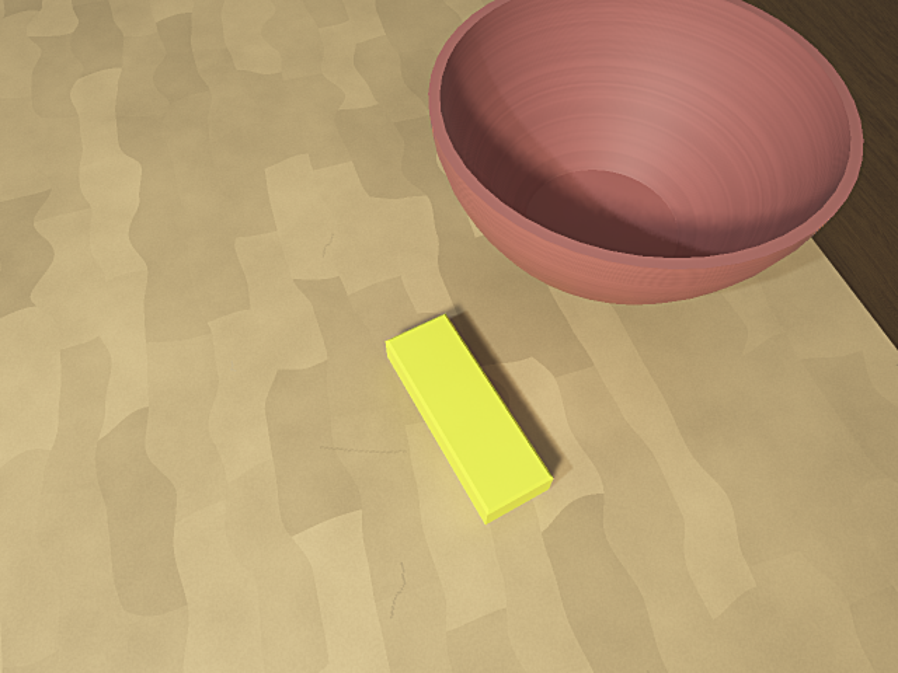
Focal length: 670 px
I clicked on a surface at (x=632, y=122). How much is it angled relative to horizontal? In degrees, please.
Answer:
51 degrees
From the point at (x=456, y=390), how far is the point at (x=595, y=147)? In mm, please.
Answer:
146 millimetres
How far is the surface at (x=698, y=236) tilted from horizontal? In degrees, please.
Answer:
47 degrees
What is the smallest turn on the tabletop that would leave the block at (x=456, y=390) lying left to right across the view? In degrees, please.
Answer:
61 degrees
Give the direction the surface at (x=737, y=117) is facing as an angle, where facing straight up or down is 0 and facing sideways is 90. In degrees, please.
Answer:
61 degrees
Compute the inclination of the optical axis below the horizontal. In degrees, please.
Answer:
59 degrees
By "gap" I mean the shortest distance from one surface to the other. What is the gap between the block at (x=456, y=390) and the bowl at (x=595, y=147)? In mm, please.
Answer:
34 millimetres
